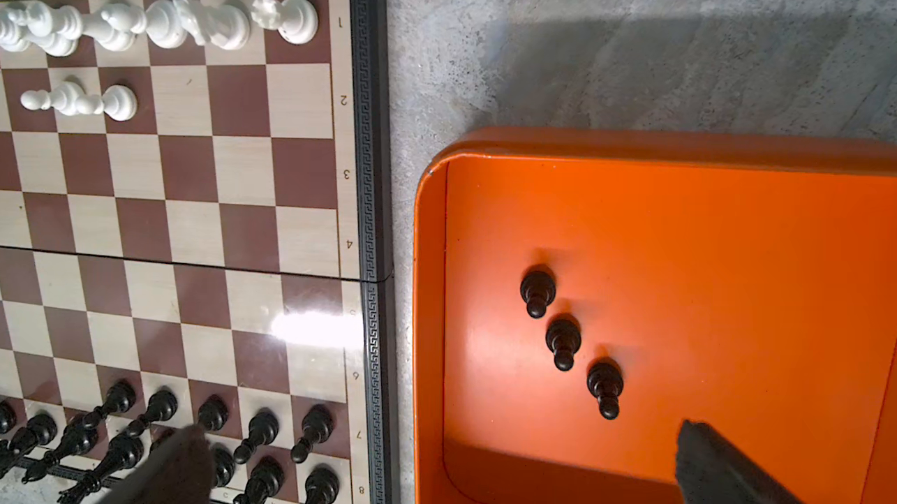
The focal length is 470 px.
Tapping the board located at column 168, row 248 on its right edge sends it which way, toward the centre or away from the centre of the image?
away from the centre
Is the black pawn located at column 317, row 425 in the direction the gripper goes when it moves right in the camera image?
no
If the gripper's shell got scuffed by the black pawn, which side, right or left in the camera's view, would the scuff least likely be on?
right
